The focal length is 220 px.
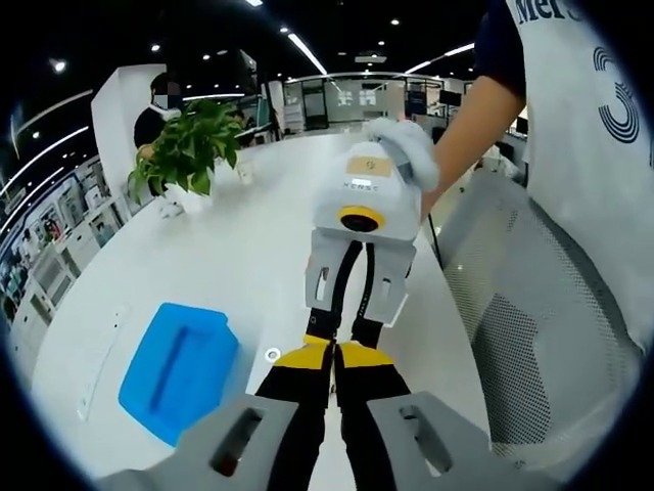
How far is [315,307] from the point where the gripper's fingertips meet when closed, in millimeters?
53

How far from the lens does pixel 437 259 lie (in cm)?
33.7

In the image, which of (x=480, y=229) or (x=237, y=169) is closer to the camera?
(x=480, y=229)

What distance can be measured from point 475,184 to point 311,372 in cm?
34.3

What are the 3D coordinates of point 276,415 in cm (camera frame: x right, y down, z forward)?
(-1.6, 4.9, 4.8)

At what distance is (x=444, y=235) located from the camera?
34.3 cm

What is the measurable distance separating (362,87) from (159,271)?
6.62 m

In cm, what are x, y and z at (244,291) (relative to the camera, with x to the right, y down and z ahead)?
(-13.5, 6.7, 31.4)

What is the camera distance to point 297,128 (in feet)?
18.89

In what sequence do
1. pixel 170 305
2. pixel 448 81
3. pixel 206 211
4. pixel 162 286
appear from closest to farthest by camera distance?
pixel 170 305, pixel 162 286, pixel 206 211, pixel 448 81

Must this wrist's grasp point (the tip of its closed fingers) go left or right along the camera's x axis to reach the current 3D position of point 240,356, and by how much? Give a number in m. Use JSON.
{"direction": "left", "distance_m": 0.115}

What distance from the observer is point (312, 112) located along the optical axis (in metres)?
5.47

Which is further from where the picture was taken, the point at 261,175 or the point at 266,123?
the point at 266,123

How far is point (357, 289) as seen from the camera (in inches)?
11.71

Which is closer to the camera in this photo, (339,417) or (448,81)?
(339,417)

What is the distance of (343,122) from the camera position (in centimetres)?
554.6

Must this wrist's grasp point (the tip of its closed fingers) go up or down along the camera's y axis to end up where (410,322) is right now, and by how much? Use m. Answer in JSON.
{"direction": "down", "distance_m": 0.034}

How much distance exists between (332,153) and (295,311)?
0.86 metres

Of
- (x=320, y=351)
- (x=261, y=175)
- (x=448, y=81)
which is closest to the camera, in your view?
(x=320, y=351)

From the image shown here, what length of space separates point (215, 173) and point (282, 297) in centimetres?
101.9

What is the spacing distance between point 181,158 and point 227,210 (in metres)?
0.21

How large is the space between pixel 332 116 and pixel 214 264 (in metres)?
6.44

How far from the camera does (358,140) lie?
47.70 inches

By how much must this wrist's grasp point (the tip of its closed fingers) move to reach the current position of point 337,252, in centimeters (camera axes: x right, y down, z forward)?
(0.1, -5.5, 5.8)

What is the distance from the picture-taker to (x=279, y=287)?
31.5 cm

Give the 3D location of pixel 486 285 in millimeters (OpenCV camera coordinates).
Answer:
(219, 53, 245)

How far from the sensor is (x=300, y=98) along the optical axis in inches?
205.28
